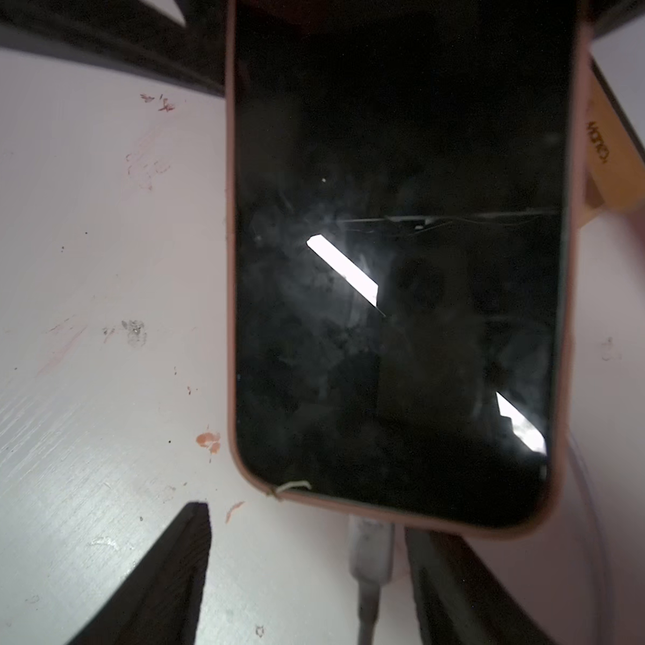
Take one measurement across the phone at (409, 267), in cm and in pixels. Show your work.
Actual span ≈ 6.8 cm
Opposite edges: (229, 267), (572, 267)
Apparent span = 572 − 229 = 343 px
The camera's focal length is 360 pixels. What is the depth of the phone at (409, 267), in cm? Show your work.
Distance = focal length × actual span / apparent span = 360 × 6.8 / 343 = 7.1 cm
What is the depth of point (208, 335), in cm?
21.1
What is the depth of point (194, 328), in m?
0.211
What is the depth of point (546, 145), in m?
0.065
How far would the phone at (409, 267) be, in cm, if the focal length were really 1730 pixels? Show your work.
Distance = focal length × actual span / apparent span = 1730 × 6.8 / 343 = 34.3 cm
